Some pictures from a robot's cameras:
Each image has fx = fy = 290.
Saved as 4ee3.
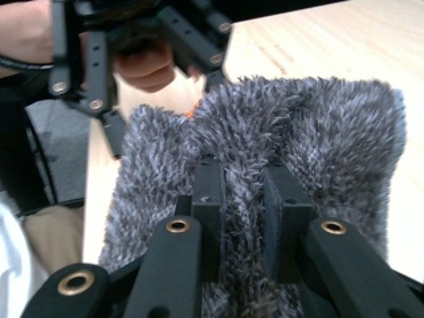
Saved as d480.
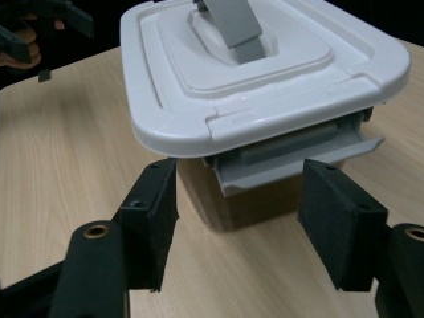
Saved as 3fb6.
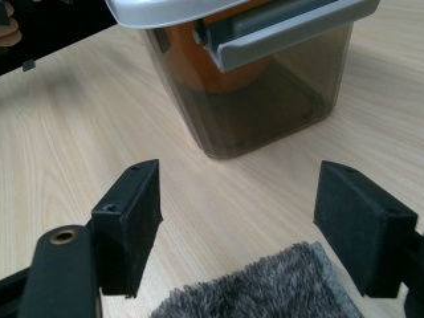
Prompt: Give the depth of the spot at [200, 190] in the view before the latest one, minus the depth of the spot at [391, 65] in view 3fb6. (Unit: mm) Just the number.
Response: -79

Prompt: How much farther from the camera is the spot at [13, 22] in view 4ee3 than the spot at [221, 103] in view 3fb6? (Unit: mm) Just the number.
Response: 51

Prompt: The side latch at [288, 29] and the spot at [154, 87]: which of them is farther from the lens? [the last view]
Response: spot at [154, 87]

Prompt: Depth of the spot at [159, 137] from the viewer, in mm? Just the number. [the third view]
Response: 282

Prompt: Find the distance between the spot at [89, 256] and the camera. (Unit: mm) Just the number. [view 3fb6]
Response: 57

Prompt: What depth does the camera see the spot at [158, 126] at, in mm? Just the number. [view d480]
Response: 149

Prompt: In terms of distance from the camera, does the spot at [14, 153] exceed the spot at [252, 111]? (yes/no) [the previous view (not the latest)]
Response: yes

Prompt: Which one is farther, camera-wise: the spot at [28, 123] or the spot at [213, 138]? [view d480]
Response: spot at [28, 123]

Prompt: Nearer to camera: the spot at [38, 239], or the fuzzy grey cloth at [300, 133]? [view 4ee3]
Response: fuzzy grey cloth at [300, 133]

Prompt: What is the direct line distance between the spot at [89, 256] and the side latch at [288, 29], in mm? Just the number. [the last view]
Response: 127

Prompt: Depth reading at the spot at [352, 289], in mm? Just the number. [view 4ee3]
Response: 52

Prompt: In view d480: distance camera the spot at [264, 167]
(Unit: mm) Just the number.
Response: 156

